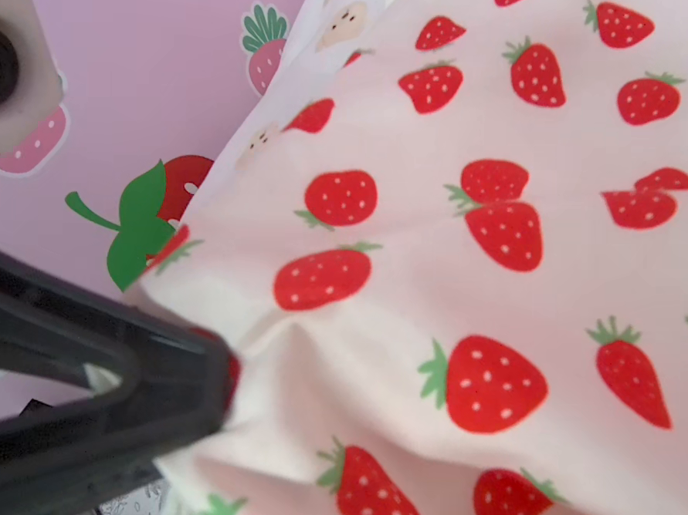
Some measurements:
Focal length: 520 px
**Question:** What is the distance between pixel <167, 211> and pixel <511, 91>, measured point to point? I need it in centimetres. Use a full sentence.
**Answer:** The direct distance between pixel <167, 211> and pixel <511, 91> works out to 44.9 cm.

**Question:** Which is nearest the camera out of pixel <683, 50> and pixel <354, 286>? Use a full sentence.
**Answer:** In this photo, of pixel <683, 50> and pixel <354, 286>, the one closer to the camera is pixel <354, 286>.

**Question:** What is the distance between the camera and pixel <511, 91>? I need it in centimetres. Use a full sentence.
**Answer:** The photo places pixel <511, 91> at a depth of 14.8 cm.

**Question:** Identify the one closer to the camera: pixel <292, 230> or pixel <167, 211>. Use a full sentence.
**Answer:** Looking at pixel <292, 230> and pixel <167, 211>, the camera sits closer to pixel <292, 230>.

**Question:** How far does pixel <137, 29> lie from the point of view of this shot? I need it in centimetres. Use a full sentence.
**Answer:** The estimated depth of pixel <137, 29> from the camera is 48.3 cm.

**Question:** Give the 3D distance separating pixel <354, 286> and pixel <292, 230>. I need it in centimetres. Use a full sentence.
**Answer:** The Euclidean distance from pixel <354, 286> to pixel <292, 230> measures 2.2 cm.

